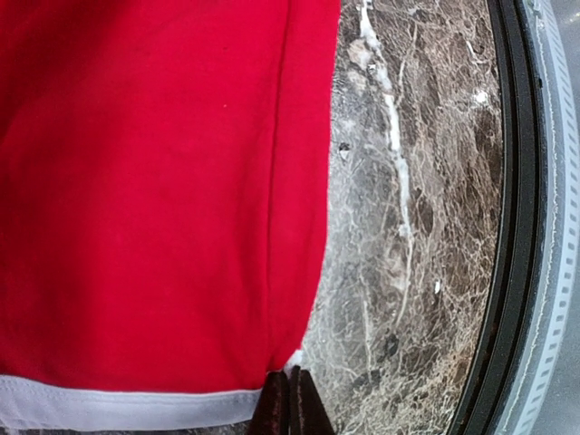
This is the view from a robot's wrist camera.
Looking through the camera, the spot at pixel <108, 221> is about 79 mm away.
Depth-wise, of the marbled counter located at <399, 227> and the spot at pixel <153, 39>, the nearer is the spot at pixel <153, 39>.
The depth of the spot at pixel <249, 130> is 94 mm.
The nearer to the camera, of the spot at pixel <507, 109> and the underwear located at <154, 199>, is the underwear located at <154, 199>.
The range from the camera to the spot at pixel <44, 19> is 70 mm.
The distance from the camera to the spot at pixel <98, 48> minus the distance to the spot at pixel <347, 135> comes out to -32 mm.
